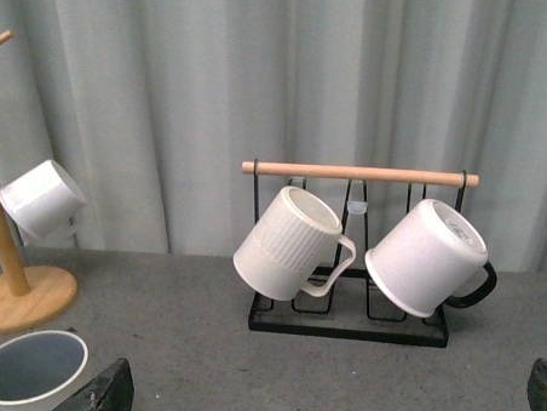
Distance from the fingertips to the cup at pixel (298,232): 14.7 in.
